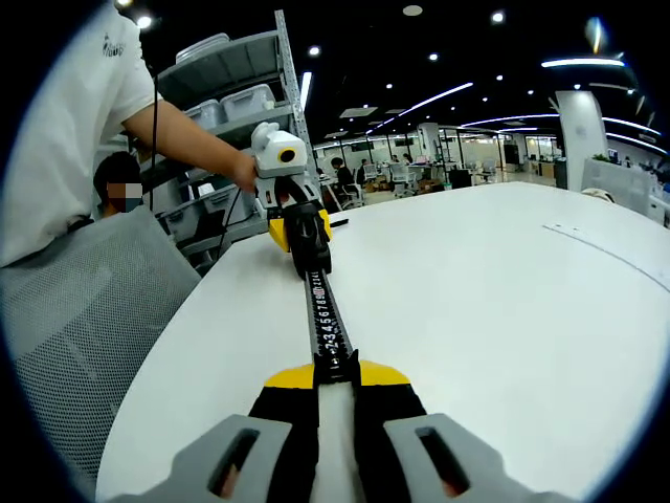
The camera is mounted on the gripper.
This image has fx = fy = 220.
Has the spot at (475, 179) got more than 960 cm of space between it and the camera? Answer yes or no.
no

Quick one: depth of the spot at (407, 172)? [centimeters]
487.1

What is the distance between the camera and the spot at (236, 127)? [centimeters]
83.3

